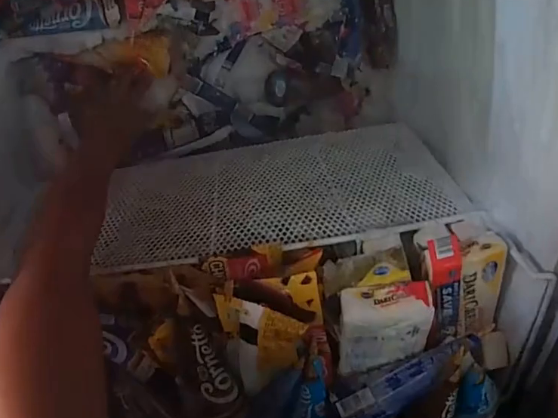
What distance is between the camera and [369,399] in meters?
0.367

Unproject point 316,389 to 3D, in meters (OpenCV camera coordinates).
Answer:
(0.035, 0.156, 0.379)

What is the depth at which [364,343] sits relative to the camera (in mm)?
361

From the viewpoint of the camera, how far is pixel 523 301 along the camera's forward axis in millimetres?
371

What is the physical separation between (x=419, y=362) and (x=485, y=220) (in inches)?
5.51

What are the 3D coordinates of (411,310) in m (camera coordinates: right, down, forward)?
(0.099, 0.076, 0.332)

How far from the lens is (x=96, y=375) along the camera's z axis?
23.0cm

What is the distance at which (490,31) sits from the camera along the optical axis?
1.173ft

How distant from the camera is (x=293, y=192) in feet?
1.561

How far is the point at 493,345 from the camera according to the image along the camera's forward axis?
1.303 ft

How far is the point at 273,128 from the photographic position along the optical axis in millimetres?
701

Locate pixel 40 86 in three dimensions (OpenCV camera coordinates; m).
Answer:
(-0.326, -0.166, 0.562)

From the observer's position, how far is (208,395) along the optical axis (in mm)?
360
